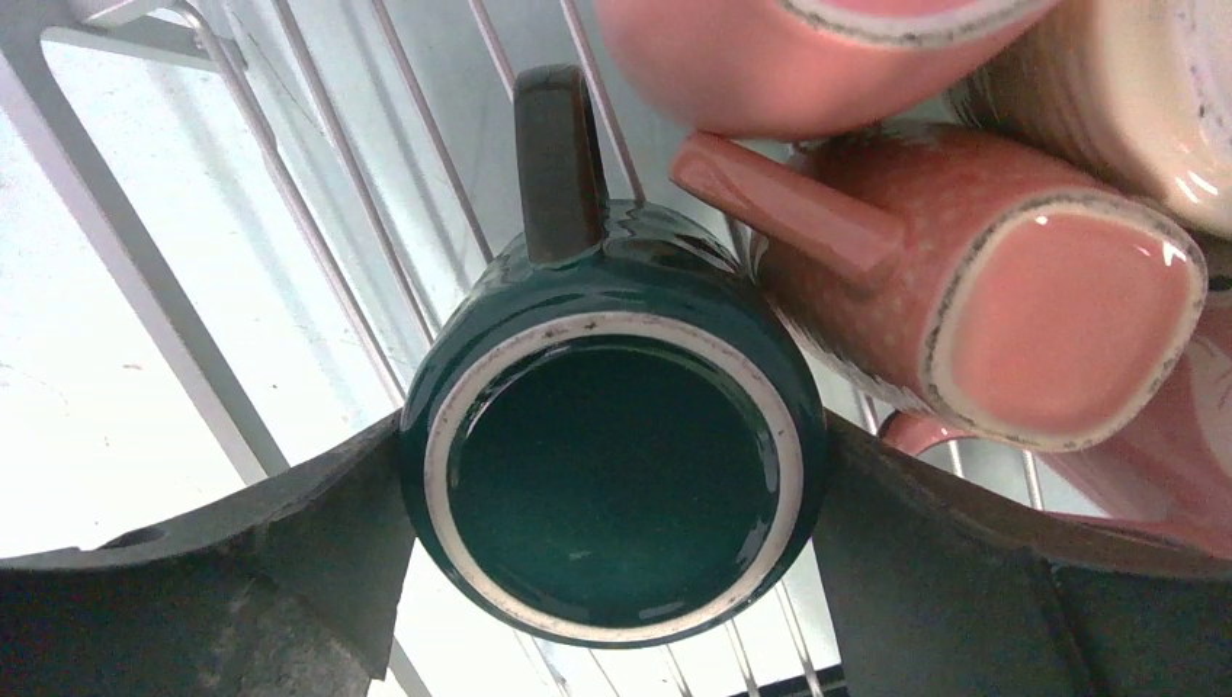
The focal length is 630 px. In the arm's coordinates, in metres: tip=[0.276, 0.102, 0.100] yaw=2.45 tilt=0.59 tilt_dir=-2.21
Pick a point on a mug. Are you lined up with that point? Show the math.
Mug: pixel (618, 446)
Where the gripper would land: (614, 419)
Offset right in the picture ≈ 0.002 m
Offset up in the picture ≈ 0.010 m (as if seen from straight overhead; perspective puts the point's pixel below the landing spot)
Picture right, in the arm's axes = (cos(yaw), sin(yaw)) = (cos(2.45), sin(2.45)) = (-0.770, 0.638)
Picture up, in the arm's axes = (-sin(yaw), cos(yaw)) = (-0.638, -0.770)
Move = offset right × picture right + offset up × picture up = 0.002 × (-0.770, 0.638) + 0.010 × (-0.638, -0.770) = (-0.008, -0.006) m
Goal = tip + move = (0.276, 0.102) + (-0.008, -0.006) = (0.268, 0.096) m
Length of the move = √((-0.008)² + (-0.006)²) = 0.010 m
Lined up (within 0.02 m)? 0.010 < 0.02, so yes
